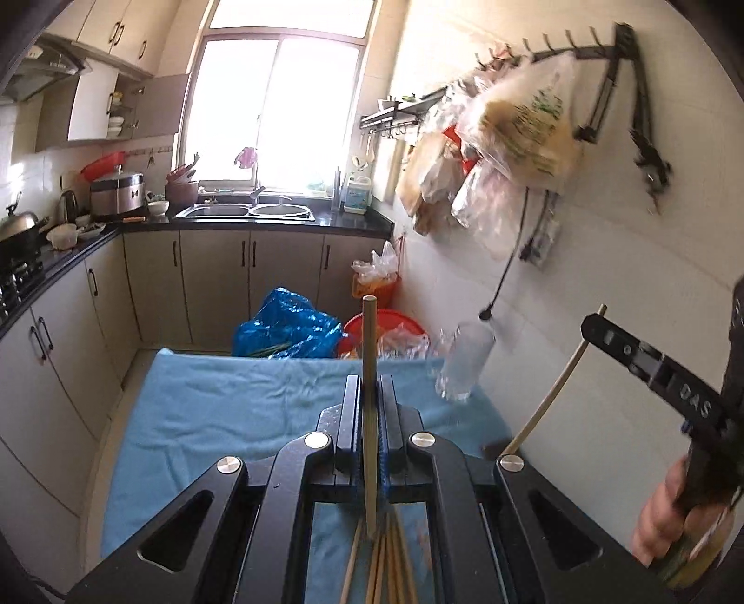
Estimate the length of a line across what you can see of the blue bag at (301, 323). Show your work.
Actual span ≈ 29.1 cm
Endpoints: (244, 323), (340, 323)
Span in the image = 340 - 244 = 96 px
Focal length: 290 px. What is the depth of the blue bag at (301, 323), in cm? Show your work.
Distance = focal length × actual span / span in the image = 290 × 29.1 / 96 = 87.9 cm
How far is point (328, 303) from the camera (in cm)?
155.3
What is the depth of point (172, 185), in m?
1.246
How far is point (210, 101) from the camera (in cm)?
129.1
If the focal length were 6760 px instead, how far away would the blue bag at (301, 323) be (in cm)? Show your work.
Distance = focal length × actual span / span in the image = 6760 × 29.1 / 96 = 2049.1 cm
